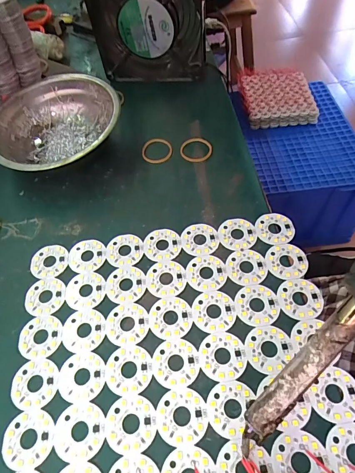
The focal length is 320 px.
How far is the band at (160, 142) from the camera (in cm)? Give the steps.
Endpoints: (141, 151), (172, 151)
Physical size ≈ 3.2 cm
Size in pixels = 172 - 141 = 31 px
Distance from the camera = focal length · physical size / size in pixels = 320 · 3.2 / 31 = 33.0 cm
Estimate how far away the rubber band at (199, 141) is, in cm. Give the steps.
Endpoints: (179, 150), (212, 150)
Physical size ≈ 3.3 cm
Size in pixels = 212 - 179 = 33 px
Distance from the camera = focal length · physical size / size in pixels = 320 · 3.3 / 33 = 32.0 cm
